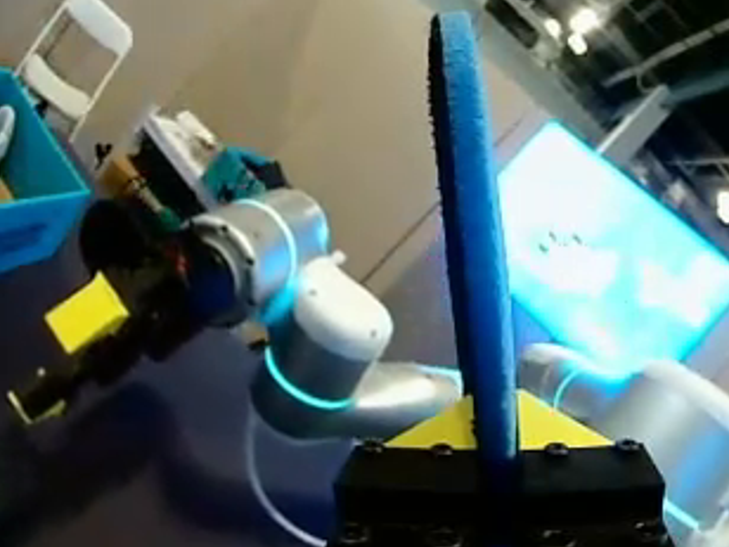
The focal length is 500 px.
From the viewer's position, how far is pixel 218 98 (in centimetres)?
249.0

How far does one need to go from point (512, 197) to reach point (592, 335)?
2.076 feet

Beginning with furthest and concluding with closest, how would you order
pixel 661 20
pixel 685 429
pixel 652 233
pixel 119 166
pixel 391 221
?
pixel 661 20 > pixel 391 221 > pixel 119 166 > pixel 652 233 > pixel 685 429

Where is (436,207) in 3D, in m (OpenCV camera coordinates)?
(0.331, -0.304, 2.278)

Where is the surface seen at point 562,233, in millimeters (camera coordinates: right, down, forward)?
(738, -145, 1772)

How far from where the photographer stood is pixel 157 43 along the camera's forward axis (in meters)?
2.29

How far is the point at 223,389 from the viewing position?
88.4 cm

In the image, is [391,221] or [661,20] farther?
[661,20]

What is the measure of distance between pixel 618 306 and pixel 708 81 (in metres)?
6.22

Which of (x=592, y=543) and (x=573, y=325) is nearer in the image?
(x=592, y=543)

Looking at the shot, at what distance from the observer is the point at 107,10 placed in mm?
1864

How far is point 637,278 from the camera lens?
1.59 m

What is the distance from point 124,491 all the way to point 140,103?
2.46 m

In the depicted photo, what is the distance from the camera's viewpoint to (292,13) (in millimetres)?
2369

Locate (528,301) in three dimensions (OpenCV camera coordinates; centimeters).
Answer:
(61.4, 11.5, 182.0)

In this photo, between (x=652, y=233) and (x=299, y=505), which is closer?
(x=299, y=505)

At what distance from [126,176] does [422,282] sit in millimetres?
1349

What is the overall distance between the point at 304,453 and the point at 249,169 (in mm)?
1179

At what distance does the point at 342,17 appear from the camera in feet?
7.58

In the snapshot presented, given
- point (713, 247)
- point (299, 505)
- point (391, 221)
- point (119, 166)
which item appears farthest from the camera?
point (391, 221)

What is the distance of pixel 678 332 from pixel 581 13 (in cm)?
761.0

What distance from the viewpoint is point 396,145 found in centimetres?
230.0

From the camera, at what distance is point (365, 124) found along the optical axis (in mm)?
2325
